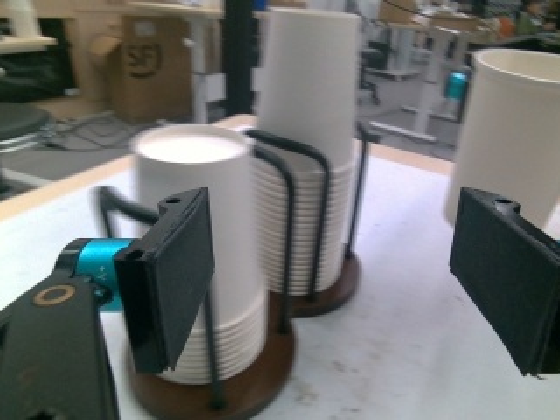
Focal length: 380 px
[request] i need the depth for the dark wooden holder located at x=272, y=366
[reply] Around 231 millimetres.
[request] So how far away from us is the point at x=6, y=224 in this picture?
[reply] It's about 369 millimetres away.
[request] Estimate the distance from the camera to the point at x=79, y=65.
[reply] 2516 millimetres.
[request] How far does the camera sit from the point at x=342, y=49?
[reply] Close to 212 millimetres.
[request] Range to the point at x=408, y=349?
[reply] Estimated at 261 millimetres.
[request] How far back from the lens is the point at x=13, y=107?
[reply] Somewhere near 1062 millimetres.
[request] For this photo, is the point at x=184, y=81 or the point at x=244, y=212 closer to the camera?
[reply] The point at x=244, y=212 is nearer the lens.
